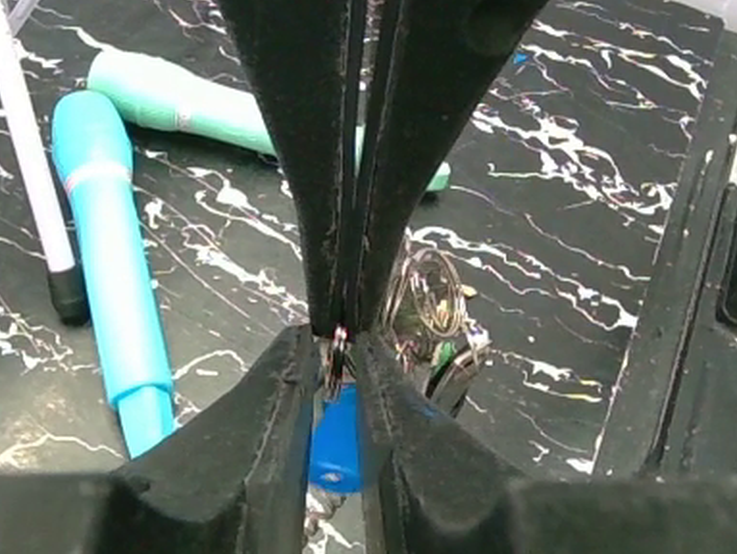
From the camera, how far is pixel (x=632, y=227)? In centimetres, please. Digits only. 50.7
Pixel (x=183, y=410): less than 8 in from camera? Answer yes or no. no
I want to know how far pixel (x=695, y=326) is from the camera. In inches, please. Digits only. 18.4
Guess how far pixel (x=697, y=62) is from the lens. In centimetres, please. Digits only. 63.5
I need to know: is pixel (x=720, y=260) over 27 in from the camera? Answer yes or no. no
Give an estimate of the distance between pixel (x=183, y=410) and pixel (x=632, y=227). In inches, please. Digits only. 12.3
